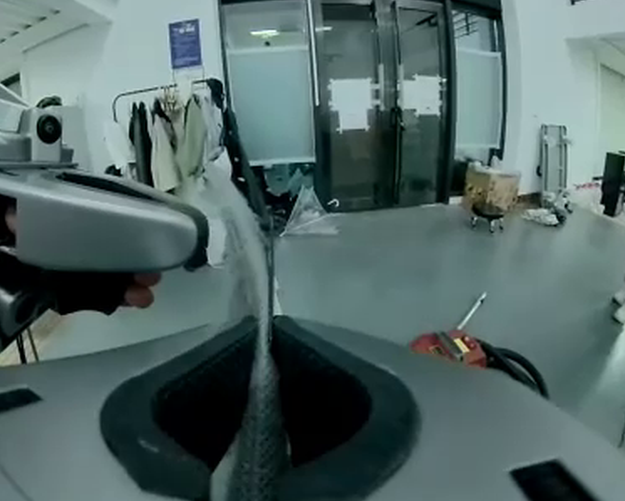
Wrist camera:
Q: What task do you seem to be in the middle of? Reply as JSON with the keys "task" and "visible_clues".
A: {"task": "unclear", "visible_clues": "a red device with a black hose lies on the floor of a room with glass doors"}
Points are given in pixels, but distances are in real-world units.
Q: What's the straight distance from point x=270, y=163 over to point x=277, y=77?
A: about 93 centimetres
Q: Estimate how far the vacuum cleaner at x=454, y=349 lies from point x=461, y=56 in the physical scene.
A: about 338 centimetres
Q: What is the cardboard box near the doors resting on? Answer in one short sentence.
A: The cardboard box is resting on a small base with wheels.
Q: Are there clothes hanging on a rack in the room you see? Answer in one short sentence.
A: Yes, several clothes are hanging on a rack by the wall.
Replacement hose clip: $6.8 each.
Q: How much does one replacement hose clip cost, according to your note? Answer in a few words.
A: $6.8 each
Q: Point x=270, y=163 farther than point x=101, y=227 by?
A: about 257 centimetres
